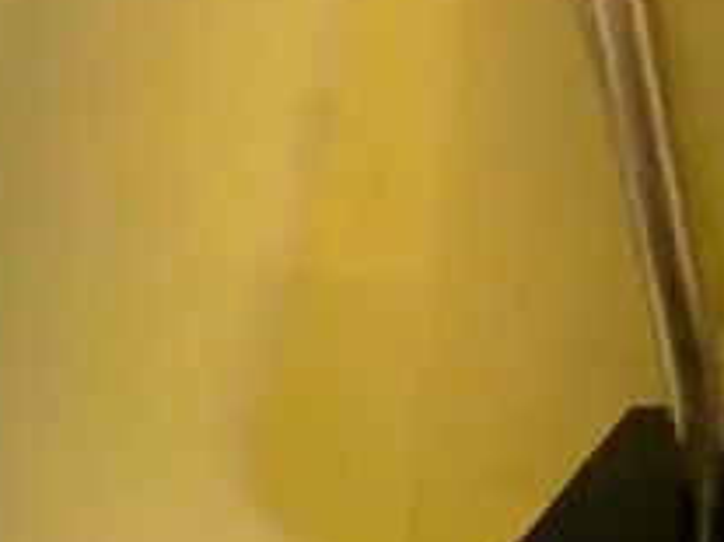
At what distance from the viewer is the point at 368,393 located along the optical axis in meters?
0.175

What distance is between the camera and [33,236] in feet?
0.592

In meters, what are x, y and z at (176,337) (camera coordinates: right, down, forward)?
(-0.027, 0.010, 0.179)

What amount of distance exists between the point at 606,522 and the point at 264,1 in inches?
4.37

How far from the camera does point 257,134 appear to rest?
17.3cm

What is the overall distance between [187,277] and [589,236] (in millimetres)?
61

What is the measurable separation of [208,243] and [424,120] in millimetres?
38

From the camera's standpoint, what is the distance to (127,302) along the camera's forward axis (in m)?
0.178

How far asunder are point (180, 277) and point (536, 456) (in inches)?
2.34

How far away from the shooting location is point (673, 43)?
15.2cm

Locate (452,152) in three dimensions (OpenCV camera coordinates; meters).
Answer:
(0.014, -0.017, 0.166)

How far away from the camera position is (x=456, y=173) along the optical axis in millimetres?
166

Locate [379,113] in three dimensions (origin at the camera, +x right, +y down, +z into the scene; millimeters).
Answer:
(3, -23, 170)

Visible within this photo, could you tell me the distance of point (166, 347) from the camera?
179mm

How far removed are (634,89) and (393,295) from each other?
4.9 cm

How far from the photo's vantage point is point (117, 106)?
0.173m

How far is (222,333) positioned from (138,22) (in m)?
0.047

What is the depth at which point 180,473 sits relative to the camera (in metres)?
0.181
